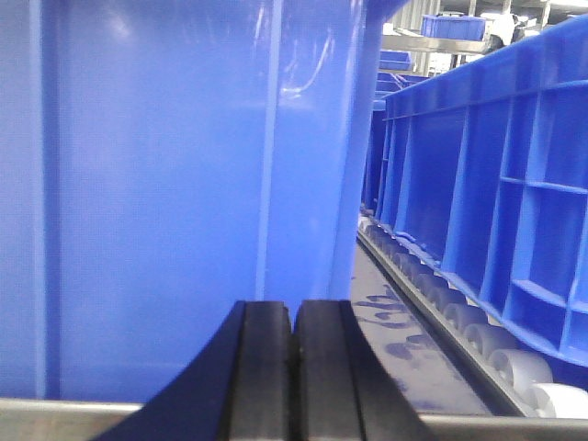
Q1. Give me the depth of the blue bin seen at (166, 184).
Options: 18 cm | 27 cm
A1. 18 cm

Q2. Give me the depth of the spot at pixel (547, 327).
Options: 37 cm | 21 cm
A2. 21 cm

Q3. Give me the depth of the spot at pixel (416, 417).
Options: 17 cm | 27 cm | 7 cm | 11 cm
A3. 7 cm

Q4. Give me the depth of the spot at pixel (113, 33).
Options: 17 cm | 167 cm | 77 cm | 36 cm
A4. 17 cm

Q5. Give me the depth of the spot at pixel (251, 118).
Options: 17 cm | 53 cm | 37 cm | 25 cm
A5. 17 cm

Q6. Give me the depth of the spot at pixel (380, 34).
Options: 19 cm | 65 cm | 35 cm | 119 cm
A6. 19 cm

Q7. the depth at the spot at pixel (516, 124)?
Options: 12 cm | 25 cm | 17 cm | 36 cm
A7. 25 cm

